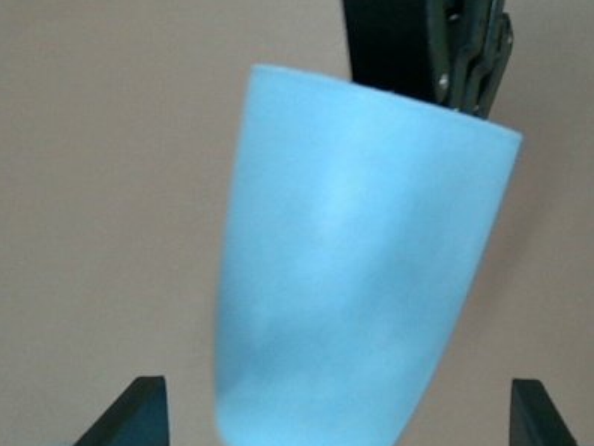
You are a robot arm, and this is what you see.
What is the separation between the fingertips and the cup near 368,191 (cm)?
6.4
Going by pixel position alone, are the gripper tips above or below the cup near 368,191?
below
